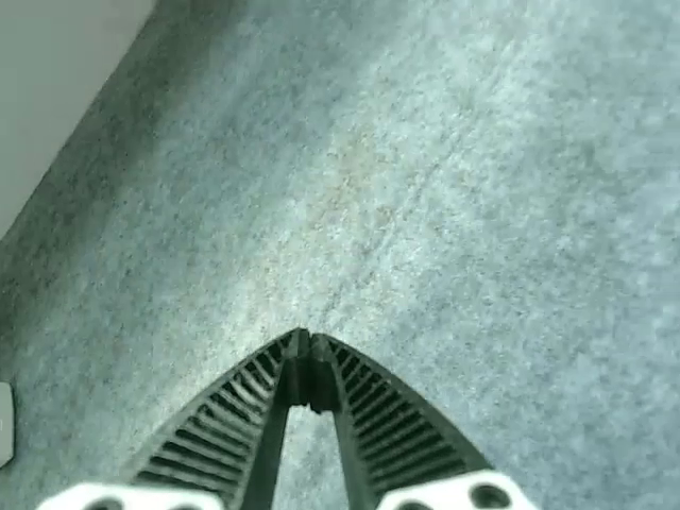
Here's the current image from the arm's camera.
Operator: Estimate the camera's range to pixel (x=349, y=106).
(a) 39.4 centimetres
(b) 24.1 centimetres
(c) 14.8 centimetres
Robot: b
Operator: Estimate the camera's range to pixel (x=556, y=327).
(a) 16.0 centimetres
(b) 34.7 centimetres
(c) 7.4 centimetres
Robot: a
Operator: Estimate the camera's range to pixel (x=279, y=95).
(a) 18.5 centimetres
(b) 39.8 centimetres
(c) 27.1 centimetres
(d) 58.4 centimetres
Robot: c
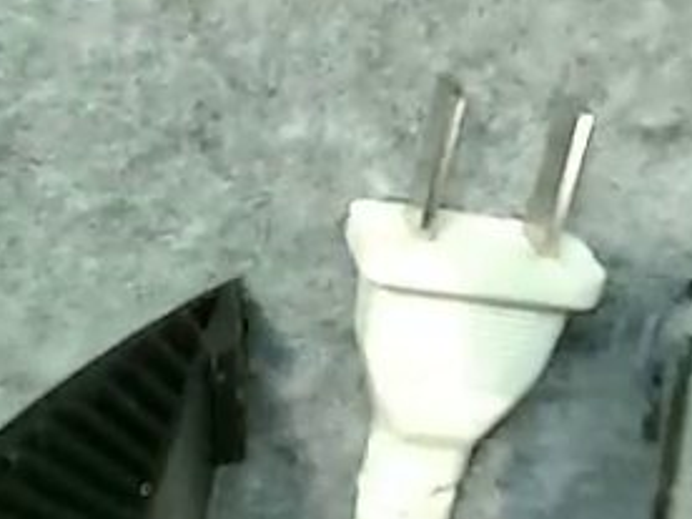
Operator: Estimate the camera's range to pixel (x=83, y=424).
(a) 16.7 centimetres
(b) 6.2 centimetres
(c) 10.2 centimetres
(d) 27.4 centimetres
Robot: c
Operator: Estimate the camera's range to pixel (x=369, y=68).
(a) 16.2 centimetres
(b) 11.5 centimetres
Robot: b
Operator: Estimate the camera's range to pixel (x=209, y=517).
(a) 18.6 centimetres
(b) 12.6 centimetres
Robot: b
